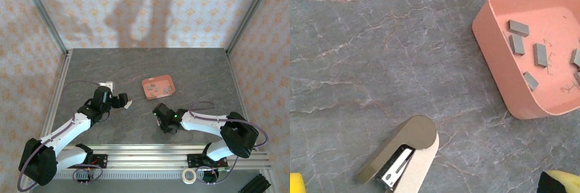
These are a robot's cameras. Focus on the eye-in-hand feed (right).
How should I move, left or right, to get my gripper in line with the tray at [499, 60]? right
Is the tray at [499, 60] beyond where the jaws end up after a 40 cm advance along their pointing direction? no
